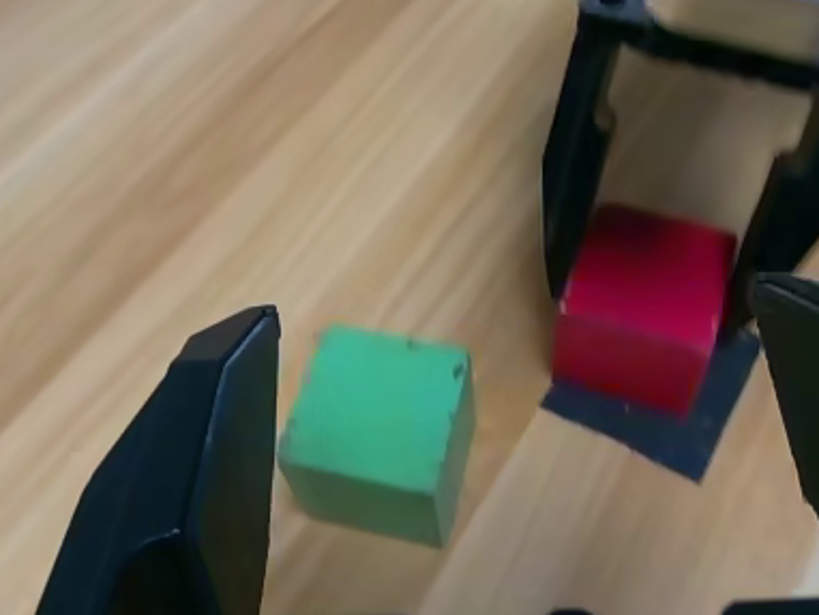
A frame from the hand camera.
Suppose the red block seen at (639, 318) and the green block seen at (382, 418) trade spots. Would the red block seen at (639, 318) then be the one farther left in the image?
Answer: yes
In a horizontally mirrored copy of this shot, the red block seen at (639, 318) sits on which side of the green block seen at (382, 418), left or right?
Answer: left
